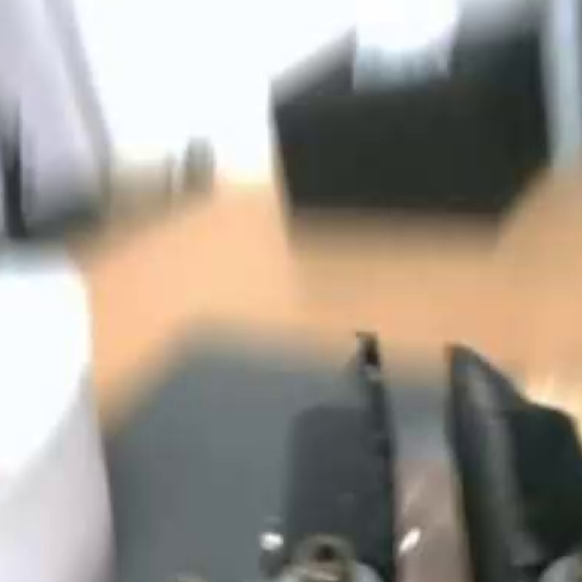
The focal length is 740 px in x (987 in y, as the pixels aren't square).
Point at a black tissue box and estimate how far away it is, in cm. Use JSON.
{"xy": [455, 138], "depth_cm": 52.9}
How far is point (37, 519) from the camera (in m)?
0.29
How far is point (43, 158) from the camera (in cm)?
99.3
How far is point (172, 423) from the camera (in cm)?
48.3
